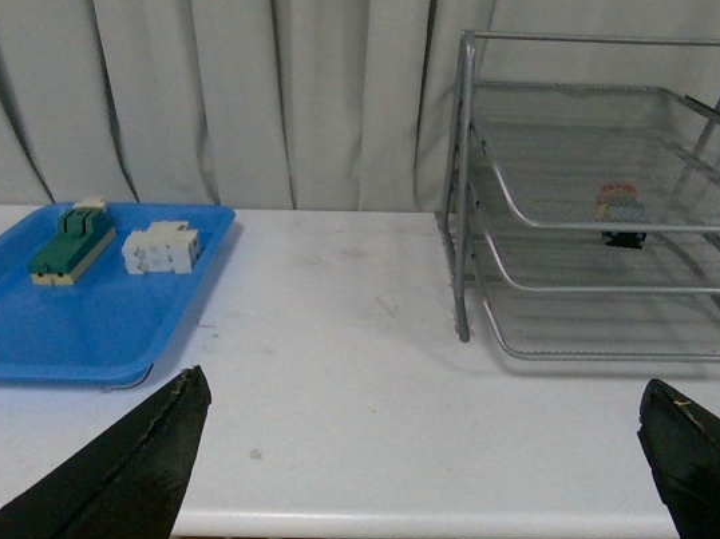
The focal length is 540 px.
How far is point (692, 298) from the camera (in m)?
0.573
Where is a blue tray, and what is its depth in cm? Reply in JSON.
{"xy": [19, 333], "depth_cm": 52.0}
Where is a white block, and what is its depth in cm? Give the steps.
Pixel: (159, 249)
Edges: (122, 248), (199, 246)
Span in pixels = √((199 - 122)² + (248 - 246)²) = 77 px
True span ≈ 8.5 cm
Depth = focal length · true span / span in pixels = 540 · 8.5 / 77 = 59.6 cm
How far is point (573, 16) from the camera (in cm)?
60.1
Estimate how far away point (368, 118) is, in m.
0.658
